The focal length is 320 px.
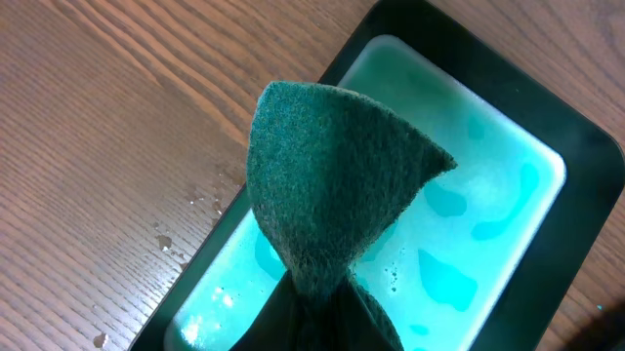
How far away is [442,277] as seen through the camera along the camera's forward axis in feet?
0.700

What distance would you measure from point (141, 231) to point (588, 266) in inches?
12.28

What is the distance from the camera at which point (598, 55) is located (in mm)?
240

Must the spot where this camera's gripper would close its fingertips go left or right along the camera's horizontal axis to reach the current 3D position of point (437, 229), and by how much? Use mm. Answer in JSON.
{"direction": "right", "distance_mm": 84}

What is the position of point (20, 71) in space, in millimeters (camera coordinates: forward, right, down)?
(198, -186, -66)

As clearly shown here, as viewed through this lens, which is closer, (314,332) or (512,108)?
(314,332)

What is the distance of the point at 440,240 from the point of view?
0.706ft

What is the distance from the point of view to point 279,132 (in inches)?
3.59

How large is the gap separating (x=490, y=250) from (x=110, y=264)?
0.249m

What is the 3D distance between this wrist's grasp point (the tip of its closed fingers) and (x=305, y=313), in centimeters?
1.6

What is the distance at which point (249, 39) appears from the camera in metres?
0.213

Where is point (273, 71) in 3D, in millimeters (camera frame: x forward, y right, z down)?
(214, -28, -71)

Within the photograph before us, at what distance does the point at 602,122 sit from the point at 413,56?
0.156 metres

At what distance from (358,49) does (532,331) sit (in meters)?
0.204

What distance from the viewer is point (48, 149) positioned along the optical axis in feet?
0.643

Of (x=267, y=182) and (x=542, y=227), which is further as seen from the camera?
(x=542, y=227)

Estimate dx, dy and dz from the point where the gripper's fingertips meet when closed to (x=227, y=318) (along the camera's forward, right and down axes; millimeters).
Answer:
(102, -54, 56)

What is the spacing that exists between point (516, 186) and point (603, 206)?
47 mm

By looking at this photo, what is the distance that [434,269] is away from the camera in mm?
213

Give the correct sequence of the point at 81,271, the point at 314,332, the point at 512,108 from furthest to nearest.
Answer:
the point at 512,108, the point at 81,271, the point at 314,332

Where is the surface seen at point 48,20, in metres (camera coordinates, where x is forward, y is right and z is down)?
(0.201, -0.171, -0.100)

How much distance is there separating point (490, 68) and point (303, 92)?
162 mm

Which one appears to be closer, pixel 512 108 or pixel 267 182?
pixel 267 182

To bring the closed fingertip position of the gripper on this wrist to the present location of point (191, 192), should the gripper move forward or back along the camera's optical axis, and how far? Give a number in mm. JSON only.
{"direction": "forward", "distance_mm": 108}

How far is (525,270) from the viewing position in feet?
0.704

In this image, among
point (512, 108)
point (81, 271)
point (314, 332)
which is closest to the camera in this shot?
point (314, 332)

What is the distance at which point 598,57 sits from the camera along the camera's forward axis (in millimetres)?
240
